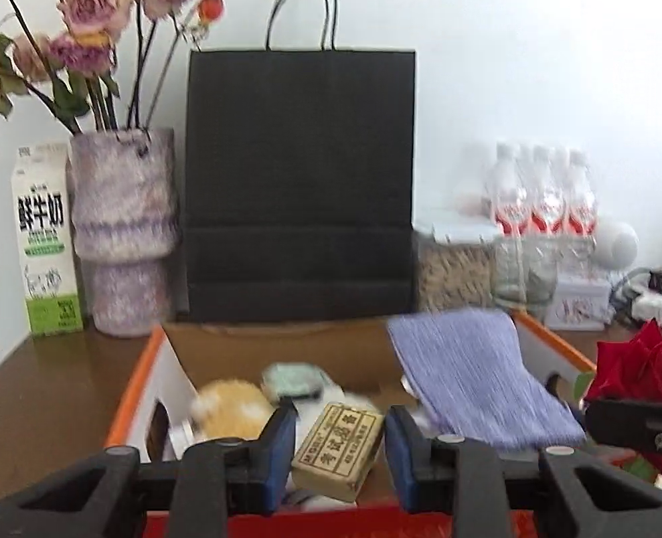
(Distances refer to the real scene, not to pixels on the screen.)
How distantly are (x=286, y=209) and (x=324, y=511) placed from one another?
0.39 meters

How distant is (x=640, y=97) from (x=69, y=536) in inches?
34.97

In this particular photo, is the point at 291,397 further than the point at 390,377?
No

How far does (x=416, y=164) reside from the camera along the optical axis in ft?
2.20

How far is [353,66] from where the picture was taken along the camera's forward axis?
0.52m

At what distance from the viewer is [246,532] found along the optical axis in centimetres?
20.5

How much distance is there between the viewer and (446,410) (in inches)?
11.28

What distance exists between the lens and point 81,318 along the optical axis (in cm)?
58.1

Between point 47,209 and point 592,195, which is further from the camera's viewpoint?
point 592,195

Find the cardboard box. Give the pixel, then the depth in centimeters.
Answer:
(144, 382), 32.4 centimeters

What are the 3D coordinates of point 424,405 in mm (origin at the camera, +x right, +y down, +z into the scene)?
(58, 84, 296)

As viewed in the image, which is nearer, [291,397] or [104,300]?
[291,397]

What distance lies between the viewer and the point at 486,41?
0.63 meters

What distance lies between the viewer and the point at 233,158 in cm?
53.5

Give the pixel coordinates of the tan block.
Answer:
(339,453)

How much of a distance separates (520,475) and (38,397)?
0.47 metres

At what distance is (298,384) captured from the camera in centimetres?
34.5

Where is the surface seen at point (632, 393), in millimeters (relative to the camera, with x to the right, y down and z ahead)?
(120, 48, 168)

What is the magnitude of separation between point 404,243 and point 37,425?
1.410 feet
